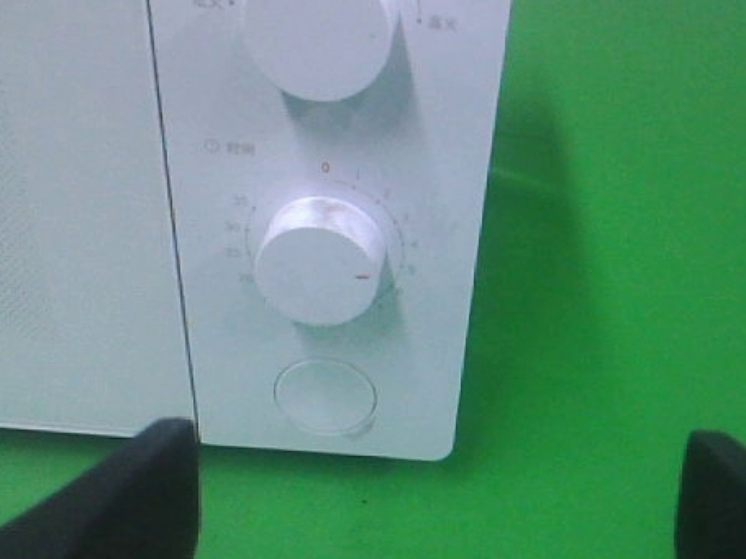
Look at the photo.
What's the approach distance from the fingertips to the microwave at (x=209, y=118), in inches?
Around 5.1 inches
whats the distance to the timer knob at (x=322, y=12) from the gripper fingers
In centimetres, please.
Around 12.5 centimetres
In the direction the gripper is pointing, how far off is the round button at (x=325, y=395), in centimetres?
Around 15.0 centimetres
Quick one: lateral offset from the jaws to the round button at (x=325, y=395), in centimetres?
Left: 4.0 centimetres
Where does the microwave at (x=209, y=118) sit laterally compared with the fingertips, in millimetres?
Left: 64 millimetres
